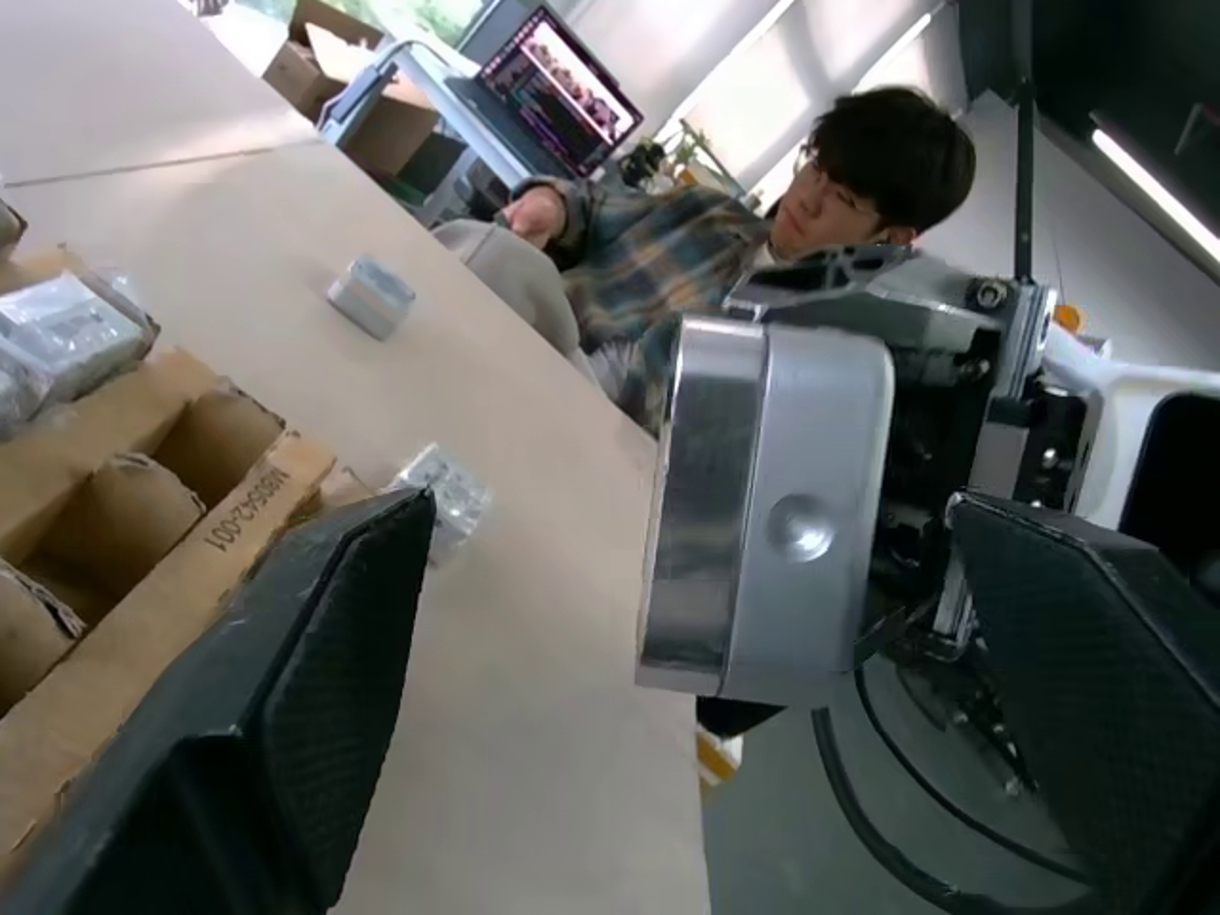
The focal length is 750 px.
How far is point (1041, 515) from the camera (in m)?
0.087
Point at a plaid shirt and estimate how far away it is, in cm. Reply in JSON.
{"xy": [641, 258], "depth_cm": 105.7}
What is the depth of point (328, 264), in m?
0.445
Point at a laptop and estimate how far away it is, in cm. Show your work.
Location: (544, 94)
Endpoints: (500, 47), (603, 162)
Size in the image = √((603 − 500)² + (162 − 47)²) = 154 px
Real size ≈ 26.7 cm
Distance from the camera = focal length × real size ÷ size in the image = 750 × 26.7 ÷ 154 = 130.0 cm
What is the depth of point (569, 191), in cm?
104.5
